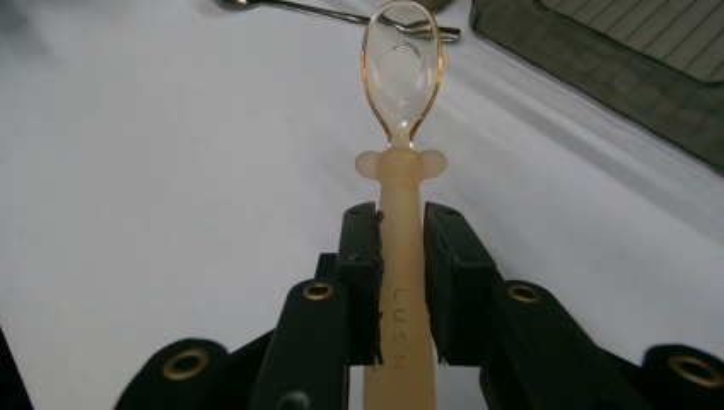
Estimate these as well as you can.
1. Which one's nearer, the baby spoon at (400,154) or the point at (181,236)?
The baby spoon at (400,154)
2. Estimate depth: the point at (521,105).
Approx. 18.3 centimetres
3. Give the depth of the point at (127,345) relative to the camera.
Approx. 15.1 centimetres
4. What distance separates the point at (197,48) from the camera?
Approx. 23.4 centimetres
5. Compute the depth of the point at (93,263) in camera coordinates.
Approx. 17.2 centimetres
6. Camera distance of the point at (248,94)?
Approx. 20.9 centimetres
